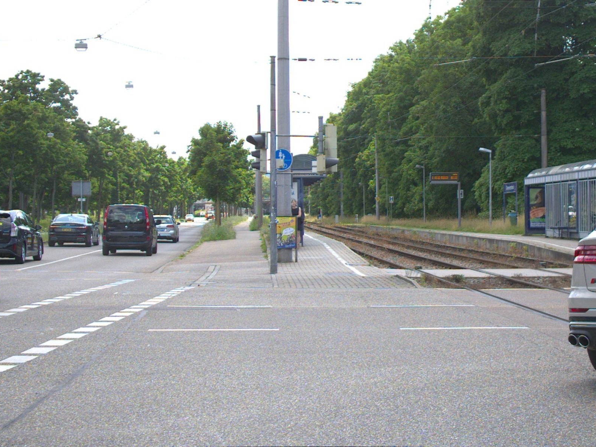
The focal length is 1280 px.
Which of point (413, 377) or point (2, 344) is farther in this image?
point (2, 344)

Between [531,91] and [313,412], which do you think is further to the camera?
[531,91]

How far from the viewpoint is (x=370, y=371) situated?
36.9 feet

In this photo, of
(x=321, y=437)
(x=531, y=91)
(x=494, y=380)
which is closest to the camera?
(x=321, y=437)

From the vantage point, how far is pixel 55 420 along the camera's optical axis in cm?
873

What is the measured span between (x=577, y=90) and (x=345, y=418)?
6766cm

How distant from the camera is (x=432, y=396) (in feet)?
32.0

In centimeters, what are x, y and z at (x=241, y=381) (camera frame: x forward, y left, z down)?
(1060, 47, 131)

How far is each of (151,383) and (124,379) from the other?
342 millimetres

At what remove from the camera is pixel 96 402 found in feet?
31.3

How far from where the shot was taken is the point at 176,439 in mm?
8021

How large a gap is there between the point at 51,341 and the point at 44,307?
481 cm

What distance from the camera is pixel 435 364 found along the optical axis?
1169cm

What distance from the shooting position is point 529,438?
7940 mm

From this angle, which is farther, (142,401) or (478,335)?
(478,335)

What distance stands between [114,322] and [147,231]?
28.6 m

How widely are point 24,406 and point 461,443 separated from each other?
3449mm

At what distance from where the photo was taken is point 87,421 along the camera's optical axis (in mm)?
8648

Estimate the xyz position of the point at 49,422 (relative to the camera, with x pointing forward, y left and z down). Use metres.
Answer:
(8.63, 1.68, 1.34)

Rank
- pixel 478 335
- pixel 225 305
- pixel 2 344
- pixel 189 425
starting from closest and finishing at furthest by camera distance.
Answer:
pixel 189 425 → pixel 2 344 → pixel 478 335 → pixel 225 305

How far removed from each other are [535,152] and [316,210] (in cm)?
3395

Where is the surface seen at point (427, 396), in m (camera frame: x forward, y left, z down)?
(9.77, -0.99, 1.31)

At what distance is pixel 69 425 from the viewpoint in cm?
853
